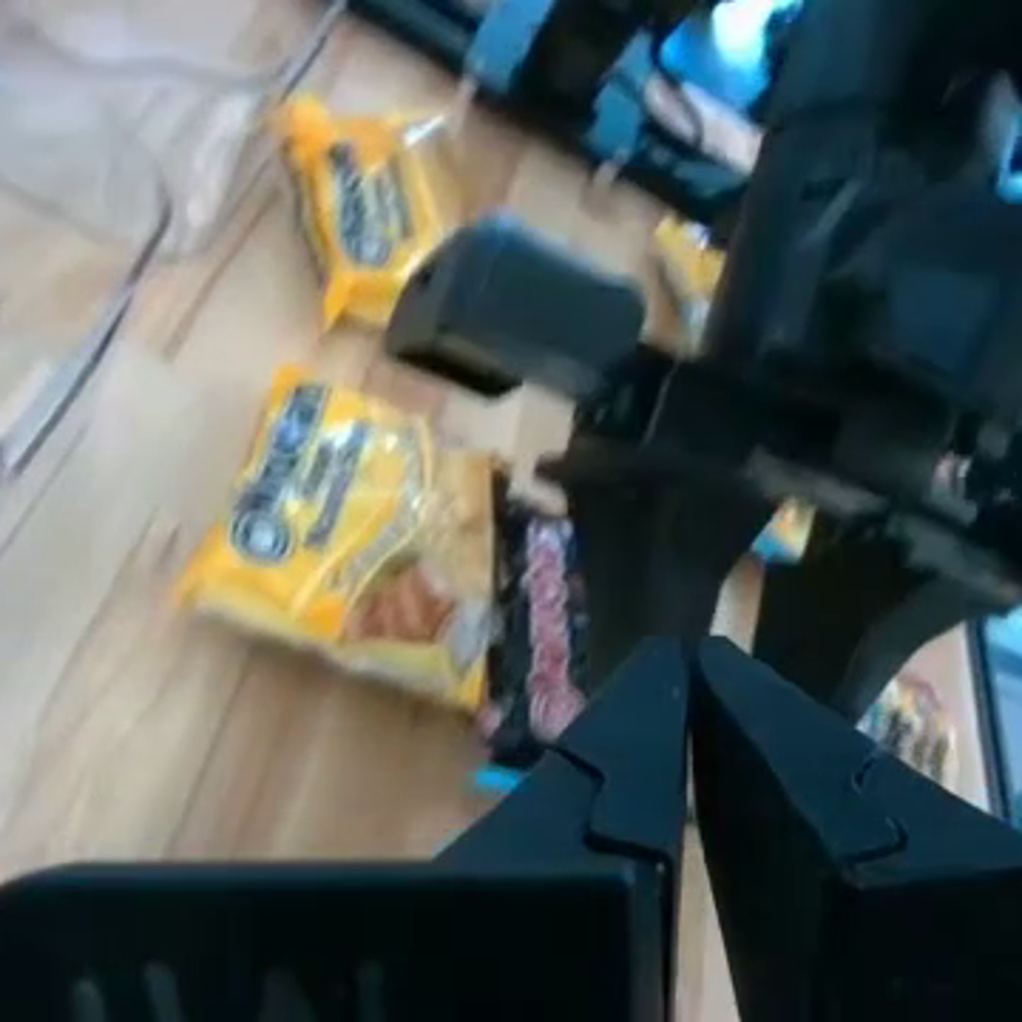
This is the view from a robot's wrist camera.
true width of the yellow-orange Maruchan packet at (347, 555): 0.10 meters.
